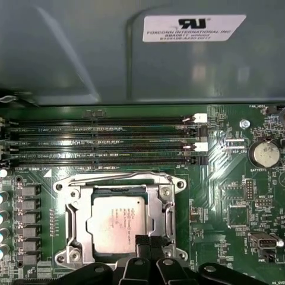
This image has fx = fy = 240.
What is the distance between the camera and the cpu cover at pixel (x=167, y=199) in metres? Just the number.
0.178
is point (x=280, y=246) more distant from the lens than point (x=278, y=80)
Yes.
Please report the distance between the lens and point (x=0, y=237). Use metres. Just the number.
0.167
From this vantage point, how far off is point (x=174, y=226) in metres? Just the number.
0.178
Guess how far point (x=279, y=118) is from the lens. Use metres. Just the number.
0.177
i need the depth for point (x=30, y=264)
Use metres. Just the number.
0.169
